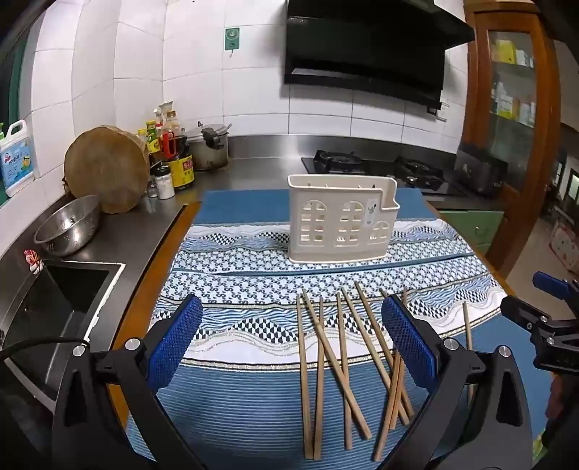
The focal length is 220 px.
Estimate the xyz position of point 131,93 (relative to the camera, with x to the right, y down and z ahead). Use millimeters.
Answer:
(-633, -553, 573)

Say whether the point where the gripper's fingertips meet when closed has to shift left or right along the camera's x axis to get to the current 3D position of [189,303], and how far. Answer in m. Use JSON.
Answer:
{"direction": "left", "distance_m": 0.050}

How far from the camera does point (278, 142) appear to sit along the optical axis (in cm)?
105.8

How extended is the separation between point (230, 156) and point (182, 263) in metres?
0.828

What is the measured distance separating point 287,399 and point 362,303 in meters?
0.185

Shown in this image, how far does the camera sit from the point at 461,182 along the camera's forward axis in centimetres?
93.6

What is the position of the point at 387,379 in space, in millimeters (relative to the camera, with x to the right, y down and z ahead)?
(118, 181, 214)

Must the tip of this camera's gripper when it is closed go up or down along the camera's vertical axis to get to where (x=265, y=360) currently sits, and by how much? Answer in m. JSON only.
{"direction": "down", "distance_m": 0.125}

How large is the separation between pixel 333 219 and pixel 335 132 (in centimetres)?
89.9

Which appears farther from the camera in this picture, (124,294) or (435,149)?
(435,149)

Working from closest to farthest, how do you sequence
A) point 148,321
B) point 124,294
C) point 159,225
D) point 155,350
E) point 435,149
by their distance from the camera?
point 155,350
point 148,321
point 124,294
point 159,225
point 435,149

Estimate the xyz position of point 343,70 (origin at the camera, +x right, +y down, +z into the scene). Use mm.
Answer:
(250, -789, 848)

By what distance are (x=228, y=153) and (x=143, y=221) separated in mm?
640

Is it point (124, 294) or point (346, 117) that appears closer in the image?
point (124, 294)

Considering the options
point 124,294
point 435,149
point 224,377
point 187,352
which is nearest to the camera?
point 224,377

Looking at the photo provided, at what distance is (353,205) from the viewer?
34.0cm

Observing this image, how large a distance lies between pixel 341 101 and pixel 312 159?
35.6 cm

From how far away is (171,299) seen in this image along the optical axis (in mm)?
314

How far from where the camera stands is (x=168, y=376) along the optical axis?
0.068 m

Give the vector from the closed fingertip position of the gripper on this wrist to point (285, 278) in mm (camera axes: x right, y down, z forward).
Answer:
(-10, 41, 240)

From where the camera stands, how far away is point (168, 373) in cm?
6.7

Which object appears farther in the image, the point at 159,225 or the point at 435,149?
the point at 435,149

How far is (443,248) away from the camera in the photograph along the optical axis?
425 millimetres

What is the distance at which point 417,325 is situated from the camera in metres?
0.079

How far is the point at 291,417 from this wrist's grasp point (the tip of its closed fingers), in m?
0.177

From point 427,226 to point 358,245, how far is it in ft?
0.902

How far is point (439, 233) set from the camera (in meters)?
0.476
